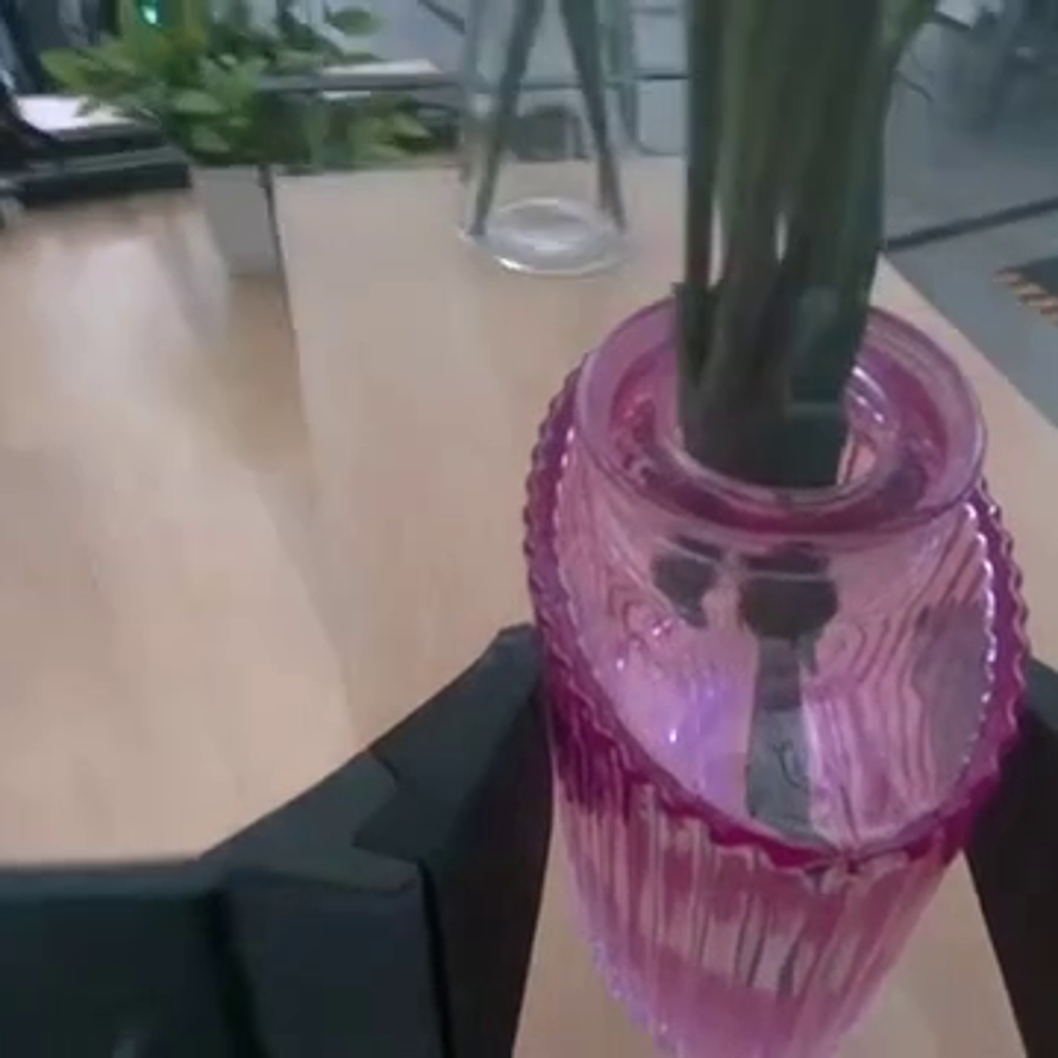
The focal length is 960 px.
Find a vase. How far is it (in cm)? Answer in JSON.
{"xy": [774, 759], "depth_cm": 7.8}
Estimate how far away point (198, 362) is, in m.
0.492
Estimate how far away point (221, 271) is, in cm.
55.5
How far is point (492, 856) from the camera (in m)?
0.075
